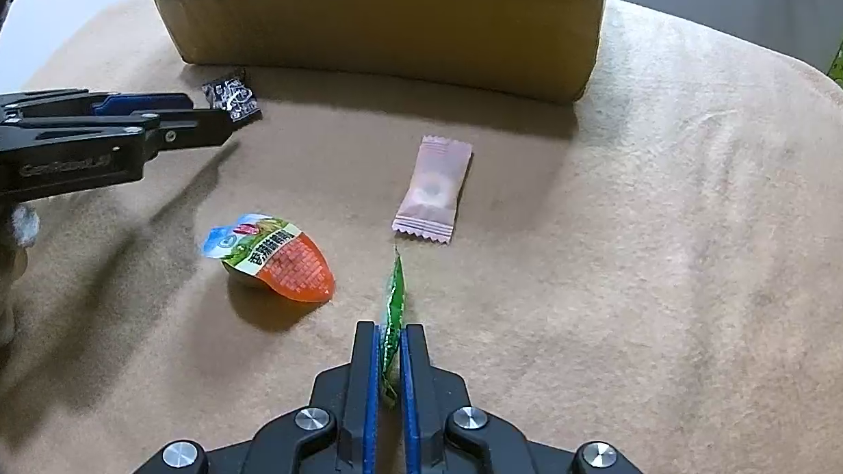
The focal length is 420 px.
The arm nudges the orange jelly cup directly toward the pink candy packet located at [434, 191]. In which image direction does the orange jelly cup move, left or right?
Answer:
right
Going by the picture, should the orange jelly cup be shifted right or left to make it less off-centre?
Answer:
right
